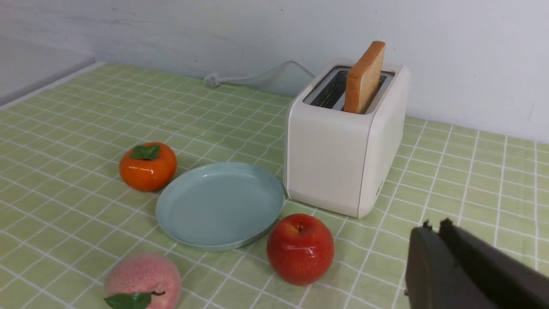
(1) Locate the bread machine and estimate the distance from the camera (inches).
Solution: (348, 142), 18.7 inches
